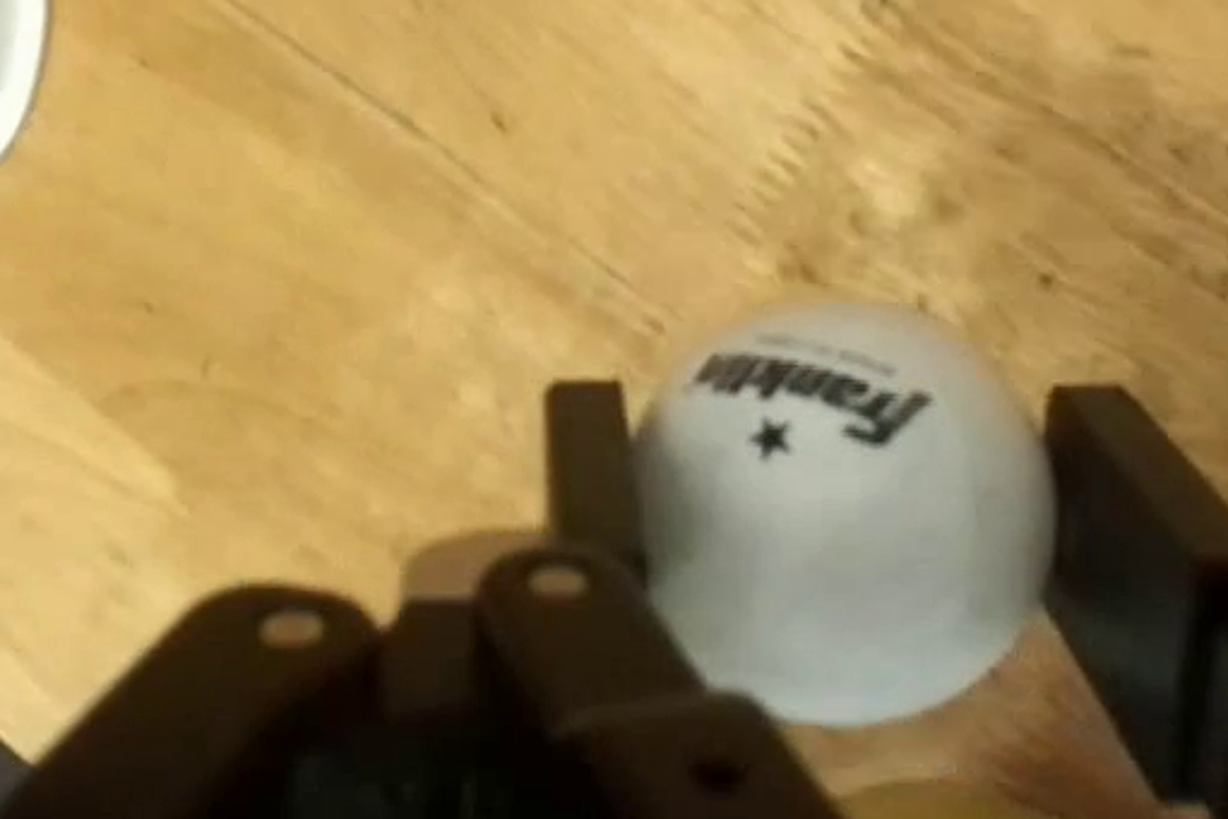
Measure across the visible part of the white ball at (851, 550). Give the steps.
Real span ≈ 3.8 cm
Edge pixels: (833, 302), (864, 724)
Span in the image = sqrt((864 - 833)^2 + (724 - 302)^2) = 423 px
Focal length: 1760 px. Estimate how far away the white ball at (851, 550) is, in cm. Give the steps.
Depth = focal length * real span / span in the image = 1760 * 3.8 / 423 = 15.8 cm
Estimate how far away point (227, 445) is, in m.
0.313
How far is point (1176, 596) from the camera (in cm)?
13.5
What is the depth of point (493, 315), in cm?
29.1
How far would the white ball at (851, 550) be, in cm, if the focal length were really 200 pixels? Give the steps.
Depth = focal length * real span / span in the image = 200 * 3.8 / 423 = 1.8 cm
